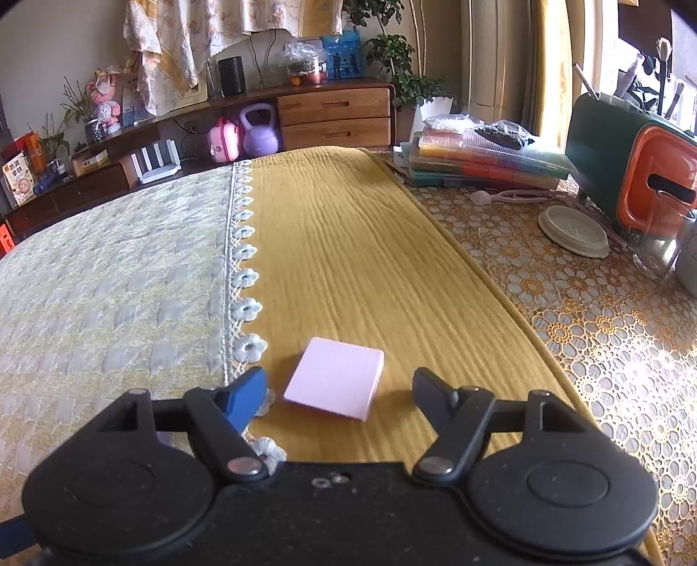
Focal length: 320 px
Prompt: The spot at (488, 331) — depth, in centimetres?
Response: approx. 18.5 cm

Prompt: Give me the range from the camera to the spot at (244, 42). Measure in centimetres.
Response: approx. 121.8 cm

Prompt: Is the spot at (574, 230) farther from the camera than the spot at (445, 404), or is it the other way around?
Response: the spot at (574, 230)

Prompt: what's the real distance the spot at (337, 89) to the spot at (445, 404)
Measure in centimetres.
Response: approx. 144.4 cm

